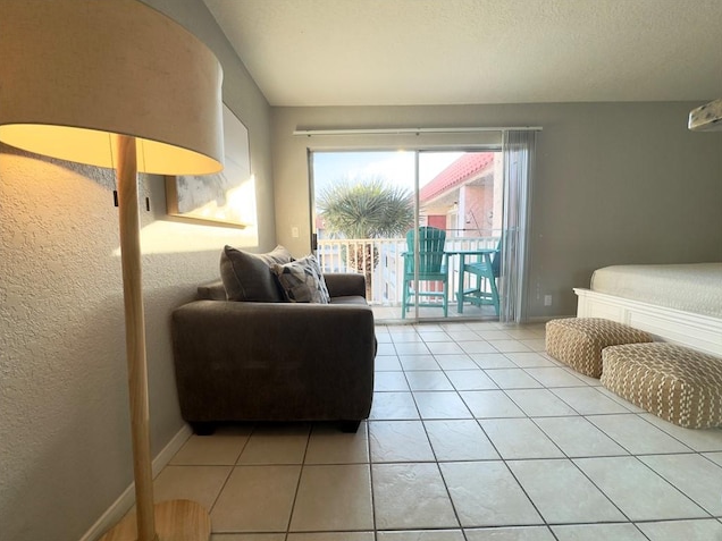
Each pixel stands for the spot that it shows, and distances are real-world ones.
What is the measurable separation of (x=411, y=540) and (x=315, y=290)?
3.68 ft

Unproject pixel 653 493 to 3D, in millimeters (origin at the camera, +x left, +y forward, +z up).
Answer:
(-1078, 1023, -826)

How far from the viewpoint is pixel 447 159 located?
3178 mm

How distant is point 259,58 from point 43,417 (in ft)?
8.06

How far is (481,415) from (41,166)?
199cm

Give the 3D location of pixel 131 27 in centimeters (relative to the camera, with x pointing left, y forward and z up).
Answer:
(42, 51, 45)

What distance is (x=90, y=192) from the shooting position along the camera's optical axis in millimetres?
877

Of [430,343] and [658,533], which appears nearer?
[658,533]

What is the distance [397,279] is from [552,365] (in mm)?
2166

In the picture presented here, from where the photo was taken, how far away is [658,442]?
127 cm

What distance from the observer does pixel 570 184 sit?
119 inches

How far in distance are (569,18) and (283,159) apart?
2523 millimetres

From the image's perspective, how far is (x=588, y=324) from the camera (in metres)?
2.02

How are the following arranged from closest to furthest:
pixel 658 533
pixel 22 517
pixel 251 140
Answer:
pixel 22 517 → pixel 658 533 → pixel 251 140

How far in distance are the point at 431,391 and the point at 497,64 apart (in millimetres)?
2596

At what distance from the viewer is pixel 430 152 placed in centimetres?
304

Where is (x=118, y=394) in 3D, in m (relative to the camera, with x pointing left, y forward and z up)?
(0.83, 0.95, -0.43)

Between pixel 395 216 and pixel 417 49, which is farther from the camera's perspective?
pixel 395 216

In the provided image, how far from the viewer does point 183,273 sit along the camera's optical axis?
4.38 ft

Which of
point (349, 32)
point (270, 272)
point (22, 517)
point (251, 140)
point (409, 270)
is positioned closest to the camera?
point (22, 517)

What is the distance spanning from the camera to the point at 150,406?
1.12 meters

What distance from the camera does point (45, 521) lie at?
0.73 m

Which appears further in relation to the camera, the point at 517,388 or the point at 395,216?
the point at 395,216
